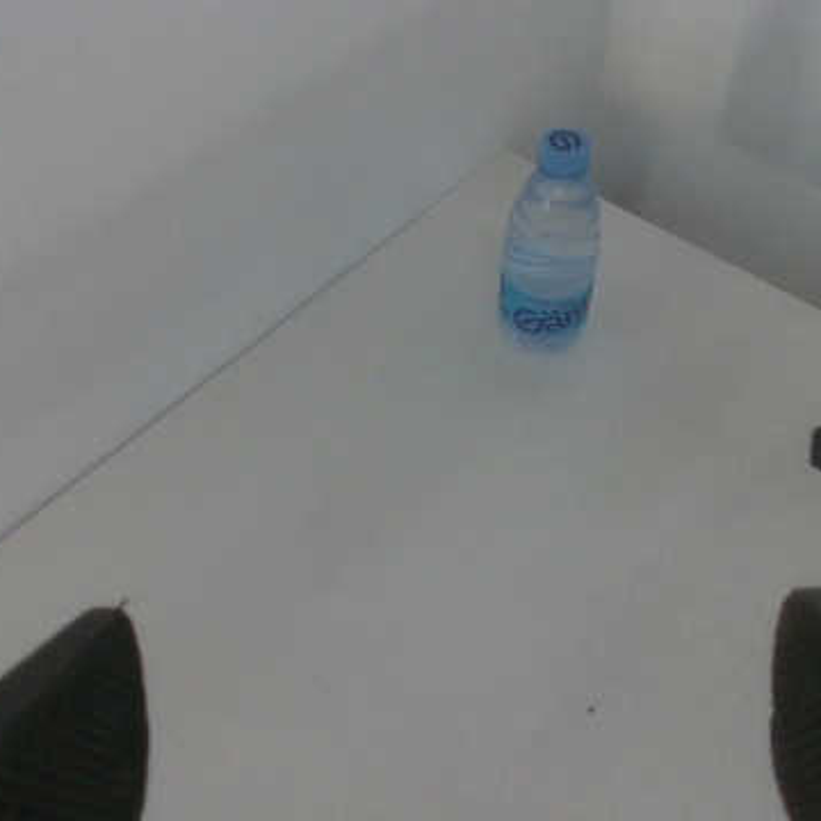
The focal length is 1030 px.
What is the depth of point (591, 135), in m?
1.005
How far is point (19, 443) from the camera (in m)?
0.616
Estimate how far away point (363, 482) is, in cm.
67.3
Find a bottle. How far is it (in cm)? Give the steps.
Pixel: (550, 242)
Endpoints: (506, 231), (598, 245)
Apparent size = sqrt((598 - 506)**2 + (245 - 231)**2) = 93 px
Physical size ~ 6.2 cm
Depth = focal length * physical size / apparent size = 1030 * 6.2 / 93 = 68.7 cm
